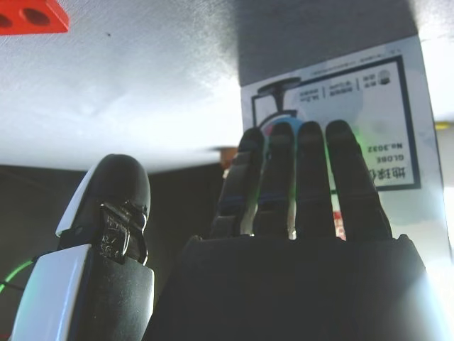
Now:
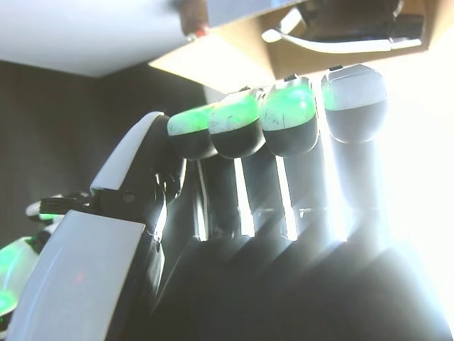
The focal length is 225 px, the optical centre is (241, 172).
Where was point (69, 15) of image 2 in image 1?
[139, 152]
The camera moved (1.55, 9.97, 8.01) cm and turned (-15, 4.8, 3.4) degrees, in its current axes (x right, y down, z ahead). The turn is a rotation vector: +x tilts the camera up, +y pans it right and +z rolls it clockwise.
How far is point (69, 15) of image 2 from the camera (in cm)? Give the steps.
Same point in image 1: (139, 152)
Lens distortion: too large to triangulate
Depth ~ 31.7 cm
